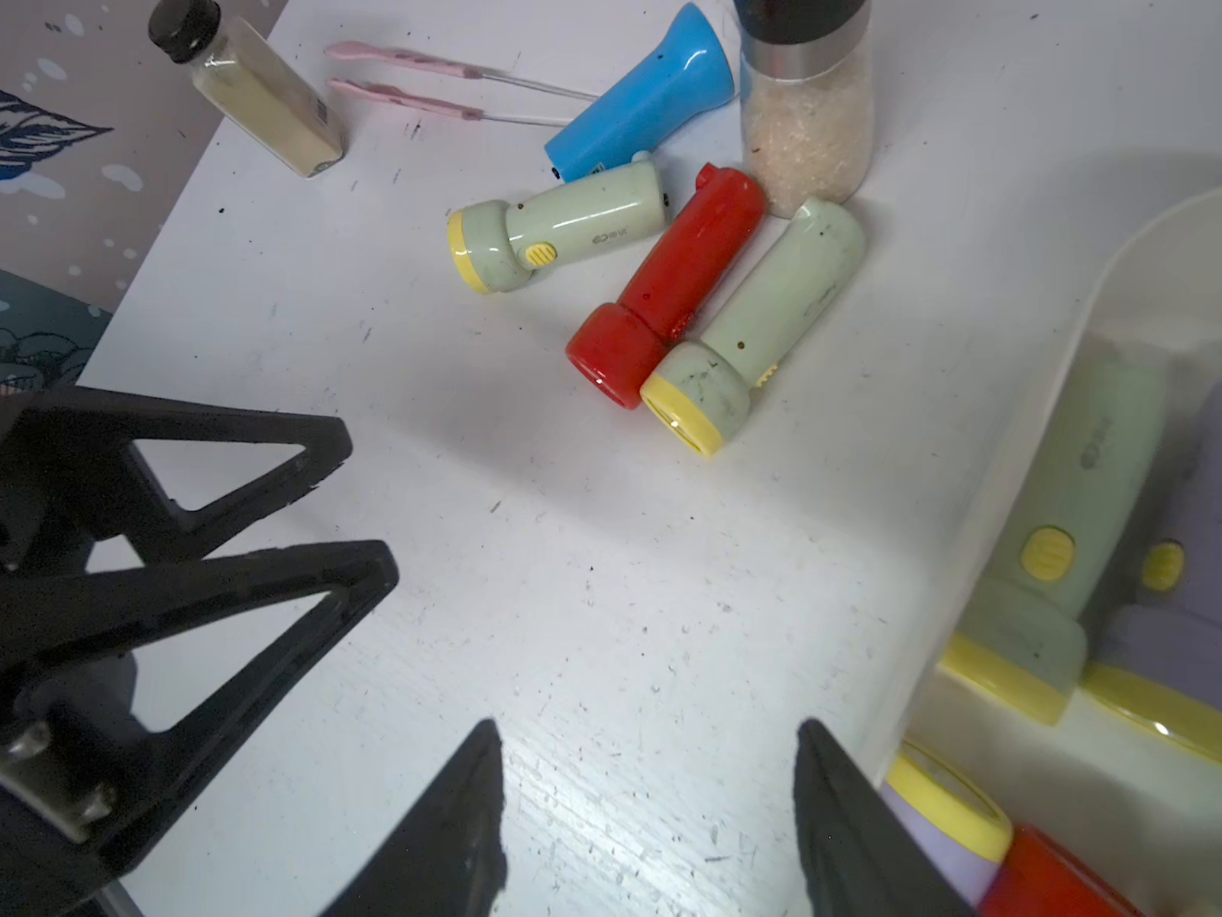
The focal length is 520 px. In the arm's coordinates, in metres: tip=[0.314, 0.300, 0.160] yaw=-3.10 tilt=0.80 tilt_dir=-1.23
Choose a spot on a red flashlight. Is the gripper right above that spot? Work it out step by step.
Red flashlight: pixel (619, 345)
Spot straight below the gripper: (744, 672)
Error right in the image ≈ -0.048 m
Error up in the image ≈ 0.136 m
Image right, in the arm's axes = (cos(yaw), sin(yaw)) = (cos(-3.10), sin(-3.10)) = (-0.999, -0.042)
Image up, in the arm's axes = (-sin(yaw), cos(yaw)) = (0.042, -0.999)
Move = error right × image right + error up × image up = -0.048 × (-0.999, -0.042) + 0.136 × (0.042, -0.999) = (0.054, -0.134) m
Goal = tip + move = (0.314, 0.300) + (0.054, -0.134) = (0.368, 0.166) m
Length of the move = √(0.054² + (-0.134)²) = 0.144 m
Lined up (within 0.02 m)? 0.144 ≥ 0.02, so no
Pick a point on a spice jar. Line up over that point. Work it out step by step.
Spice jar: pixel (808, 112)
Spot straight below the gripper: (744, 672)
Error right in the image ≈ 0.043 m
Error up in the image ≈ 0.212 m
Image right, in the arm's axes = (cos(yaw), sin(yaw)) = (cos(-3.10), sin(-3.10)) = (-0.999, -0.042)
Image up, in the arm's axes = (-sin(yaw), cos(yaw)) = (0.042, -0.999)
Move = error right × image right + error up × image up = 0.043 × (-0.999, -0.042) + 0.212 × (0.042, -0.999) = (-0.034, -0.214) m
Goal = tip + move = (0.314, 0.300) + (-0.034, -0.214) = (0.280, 0.086) m
Length of the move = √((-0.034)² + (-0.214)²) = 0.217 m
Already lined up (within 0.02 m)? 0.217 ≥ 0.02, so no
